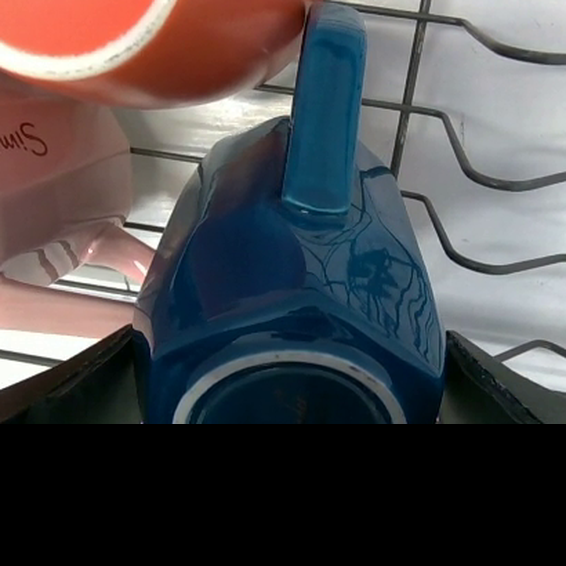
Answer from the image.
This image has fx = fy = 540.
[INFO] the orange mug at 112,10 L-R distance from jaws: left 3.0 centimeters
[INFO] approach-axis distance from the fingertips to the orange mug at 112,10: 1.3 centimeters
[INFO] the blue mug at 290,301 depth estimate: 10.1 centimeters
